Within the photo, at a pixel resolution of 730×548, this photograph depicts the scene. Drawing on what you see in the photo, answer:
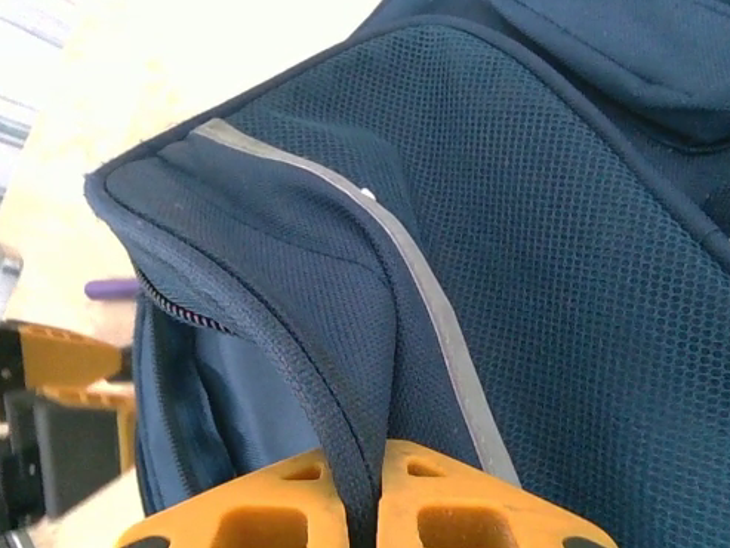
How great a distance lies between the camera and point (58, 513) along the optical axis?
275 millimetres

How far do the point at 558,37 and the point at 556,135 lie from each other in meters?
0.060

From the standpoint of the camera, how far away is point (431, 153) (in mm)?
155

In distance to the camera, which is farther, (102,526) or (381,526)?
(102,526)

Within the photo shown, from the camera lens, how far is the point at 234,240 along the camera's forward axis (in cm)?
10.5

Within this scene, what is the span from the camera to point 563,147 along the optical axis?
0.466 feet

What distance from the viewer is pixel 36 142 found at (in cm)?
56.3

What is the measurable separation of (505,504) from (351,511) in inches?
0.74

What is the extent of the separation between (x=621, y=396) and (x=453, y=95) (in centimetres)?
8.6

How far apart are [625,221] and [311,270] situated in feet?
0.251

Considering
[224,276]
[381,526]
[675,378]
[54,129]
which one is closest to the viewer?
[381,526]

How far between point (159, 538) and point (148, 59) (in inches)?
18.60

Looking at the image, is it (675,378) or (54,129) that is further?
(54,129)

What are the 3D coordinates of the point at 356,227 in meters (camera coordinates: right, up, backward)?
(-0.002, 0.010, -0.124)

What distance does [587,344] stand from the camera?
135 mm

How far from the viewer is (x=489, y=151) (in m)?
0.150

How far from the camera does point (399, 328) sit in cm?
11.7

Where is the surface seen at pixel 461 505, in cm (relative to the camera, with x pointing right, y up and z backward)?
(1.2, -2.8, -7.2)

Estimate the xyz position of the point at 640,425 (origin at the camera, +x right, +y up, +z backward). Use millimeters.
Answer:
(60, -33, -127)

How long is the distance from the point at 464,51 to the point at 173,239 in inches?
3.92

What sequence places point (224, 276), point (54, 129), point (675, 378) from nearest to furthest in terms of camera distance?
point (224, 276) → point (675, 378) → point (54, 129)

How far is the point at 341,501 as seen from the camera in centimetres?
7.2

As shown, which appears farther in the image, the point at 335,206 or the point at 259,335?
the point at 335,206
